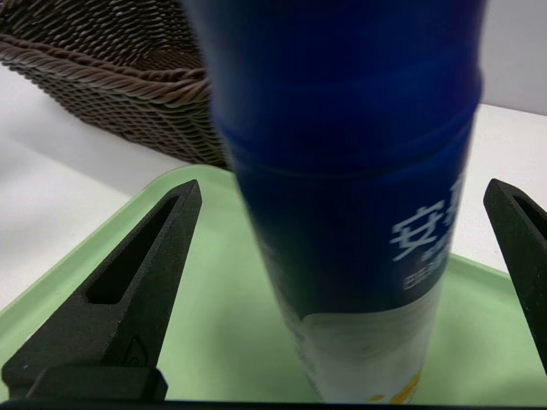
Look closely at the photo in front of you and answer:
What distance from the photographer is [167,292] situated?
0.094 meters

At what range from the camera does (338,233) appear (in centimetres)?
6.7

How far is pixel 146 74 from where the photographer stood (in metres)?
0.197

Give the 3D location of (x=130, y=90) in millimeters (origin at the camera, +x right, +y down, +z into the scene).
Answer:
(-73, -58, 197)

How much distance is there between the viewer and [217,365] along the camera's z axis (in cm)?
18.5

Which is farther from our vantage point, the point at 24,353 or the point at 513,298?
the point at 513,298

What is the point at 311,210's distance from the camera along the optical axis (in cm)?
6.3

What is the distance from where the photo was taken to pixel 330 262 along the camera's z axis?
7.3 cm

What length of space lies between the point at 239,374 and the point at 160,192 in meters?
0.148

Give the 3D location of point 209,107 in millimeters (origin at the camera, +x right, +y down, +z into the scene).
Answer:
(-33, -51, 200)

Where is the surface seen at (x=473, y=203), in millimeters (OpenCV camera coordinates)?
(127, -1, 223)

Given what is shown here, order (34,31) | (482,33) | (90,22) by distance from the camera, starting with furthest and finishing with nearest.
(90,22) > (34,31) > (482,33)

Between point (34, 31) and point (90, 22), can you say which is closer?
point (34, 31)

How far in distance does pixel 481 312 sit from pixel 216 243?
0.512ft

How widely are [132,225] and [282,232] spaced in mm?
215

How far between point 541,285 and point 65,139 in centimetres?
39.4

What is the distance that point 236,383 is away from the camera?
17.7 cm

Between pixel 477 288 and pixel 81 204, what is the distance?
0.280m

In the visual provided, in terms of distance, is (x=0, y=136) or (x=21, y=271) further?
(x=0, y=136)

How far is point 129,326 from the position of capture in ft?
0.245

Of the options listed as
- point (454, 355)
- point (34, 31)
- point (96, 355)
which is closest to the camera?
point (96, 355)

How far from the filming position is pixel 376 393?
11.6 centimetres

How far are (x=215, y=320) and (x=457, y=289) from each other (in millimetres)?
129
